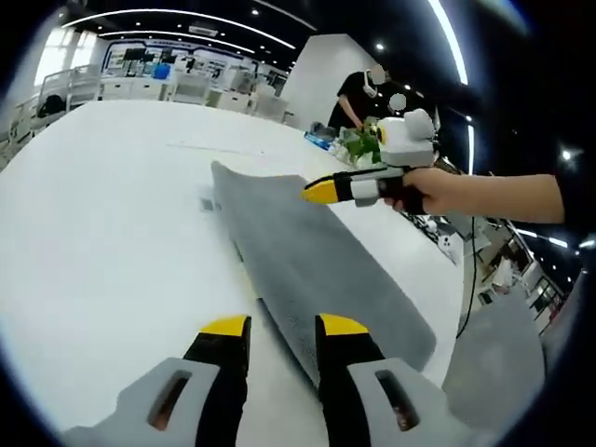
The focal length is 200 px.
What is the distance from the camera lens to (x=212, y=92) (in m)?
2.037

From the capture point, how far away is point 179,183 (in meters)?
0.239

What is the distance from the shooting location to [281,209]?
0.283 metres

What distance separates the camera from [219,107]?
7.059 ft

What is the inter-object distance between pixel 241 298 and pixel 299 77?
3.960 meters

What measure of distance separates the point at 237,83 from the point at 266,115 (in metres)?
1.054

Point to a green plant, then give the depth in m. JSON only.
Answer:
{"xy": [358, 144], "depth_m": 0.725}

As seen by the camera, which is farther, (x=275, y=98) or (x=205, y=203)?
(x=275, y=98)

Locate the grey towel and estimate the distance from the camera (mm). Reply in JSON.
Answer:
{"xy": [317, 260], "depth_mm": 230}

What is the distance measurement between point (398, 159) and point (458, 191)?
8.7cm

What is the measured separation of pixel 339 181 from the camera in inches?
9.46

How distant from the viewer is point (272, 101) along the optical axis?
245.2 cm

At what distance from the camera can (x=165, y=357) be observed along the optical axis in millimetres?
90

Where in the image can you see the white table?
(102, 223)

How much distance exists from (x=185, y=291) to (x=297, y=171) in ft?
1.296

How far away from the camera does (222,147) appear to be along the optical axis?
40.4 cm

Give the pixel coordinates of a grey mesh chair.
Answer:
(498, 362)

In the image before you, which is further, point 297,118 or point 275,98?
point 297,118

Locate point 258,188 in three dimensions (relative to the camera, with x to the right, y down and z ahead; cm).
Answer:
(-5.4, -6.0, 30.5)

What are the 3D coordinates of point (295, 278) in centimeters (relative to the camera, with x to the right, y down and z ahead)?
(0.3, 5.2, 19.3)

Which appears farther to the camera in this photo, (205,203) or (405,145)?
(205,203)
